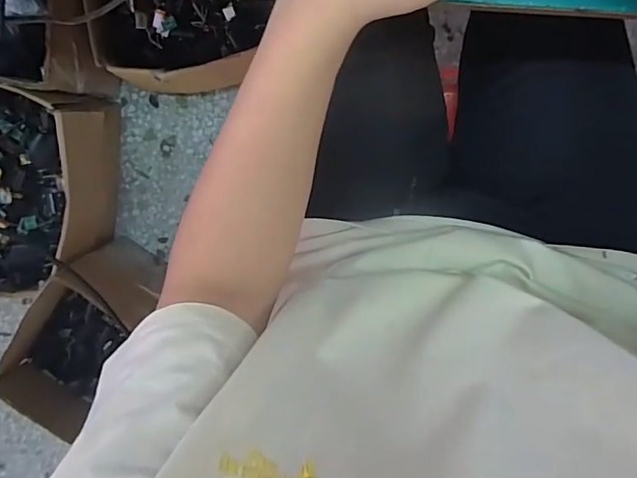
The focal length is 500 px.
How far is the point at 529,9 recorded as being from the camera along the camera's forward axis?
278mm

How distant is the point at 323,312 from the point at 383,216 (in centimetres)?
12.2

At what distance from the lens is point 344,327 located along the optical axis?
34.5cm

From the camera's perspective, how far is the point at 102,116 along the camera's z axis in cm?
95.4

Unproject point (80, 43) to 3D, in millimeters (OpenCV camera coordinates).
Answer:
(-433, -357, 857)

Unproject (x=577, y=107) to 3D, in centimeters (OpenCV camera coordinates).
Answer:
(24.3, -12.5, 45.5)

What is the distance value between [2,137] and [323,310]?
79.9 cm

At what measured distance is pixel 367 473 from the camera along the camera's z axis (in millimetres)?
255

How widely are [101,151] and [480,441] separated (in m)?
0.946

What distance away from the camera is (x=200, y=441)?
0.821 ft

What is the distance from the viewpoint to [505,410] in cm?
27.8

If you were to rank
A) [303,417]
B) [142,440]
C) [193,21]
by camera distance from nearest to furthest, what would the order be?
1. [142,440]
2. [303,417]
3. [193,21]

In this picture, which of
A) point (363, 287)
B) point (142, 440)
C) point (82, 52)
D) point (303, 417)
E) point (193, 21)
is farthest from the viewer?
point (82, 52)

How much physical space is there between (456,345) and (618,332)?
16.3 centimetres

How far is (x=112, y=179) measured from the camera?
1.085 meters

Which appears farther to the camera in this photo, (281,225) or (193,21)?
(193,21)

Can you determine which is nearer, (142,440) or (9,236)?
(142,440)

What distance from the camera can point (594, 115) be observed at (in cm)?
45.6

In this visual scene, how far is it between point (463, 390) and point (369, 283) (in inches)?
4.29

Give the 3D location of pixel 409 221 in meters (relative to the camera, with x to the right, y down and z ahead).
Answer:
(0.079, -0.018, 0.431)

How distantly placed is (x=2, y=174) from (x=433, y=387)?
0.899m

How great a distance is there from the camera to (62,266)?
0.957 meters

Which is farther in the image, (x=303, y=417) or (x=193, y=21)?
(x=193, y=21)
